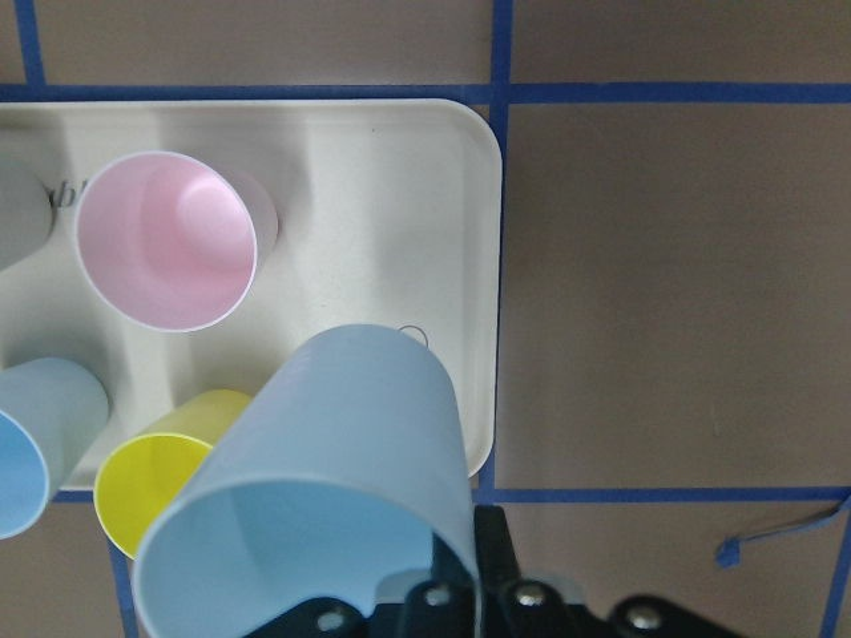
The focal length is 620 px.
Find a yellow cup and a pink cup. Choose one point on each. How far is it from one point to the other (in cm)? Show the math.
Yellow cup: at (153, 484), depth ~ 33.5 cm
Pink cup: at (166, 239), depth ~ 31.5 cm
Gap in the image plane ~ 13.1 cm
Depth gap = 33.5 - 31.5 = 2.0 cm
Total distance = sqrt(gap in the image plane**2 + depth gap**2) = sqrt(13.1**2 + 2.0**2) = 13.3 cm
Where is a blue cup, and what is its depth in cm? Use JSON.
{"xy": [333, 453], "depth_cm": 12.2}
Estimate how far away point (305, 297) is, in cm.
35.0
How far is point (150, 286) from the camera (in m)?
0.291
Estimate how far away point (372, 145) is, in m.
0.326
